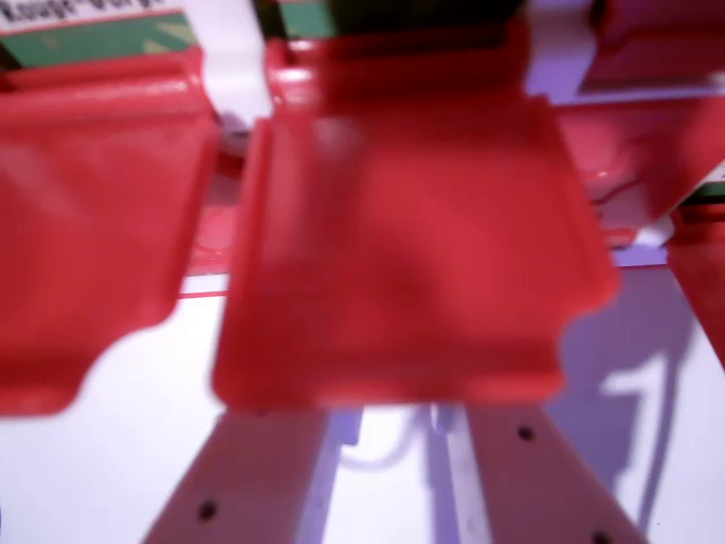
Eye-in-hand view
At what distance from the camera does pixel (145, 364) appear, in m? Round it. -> 0.11 metres.
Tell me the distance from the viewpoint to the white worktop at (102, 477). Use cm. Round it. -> 12 centimetres.
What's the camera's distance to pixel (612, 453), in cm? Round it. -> 12 centimetres.
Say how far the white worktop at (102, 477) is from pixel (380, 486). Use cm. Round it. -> 9 centimetres.
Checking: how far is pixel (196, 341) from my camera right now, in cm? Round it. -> 11 centimetres.
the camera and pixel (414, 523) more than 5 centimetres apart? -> Yes.
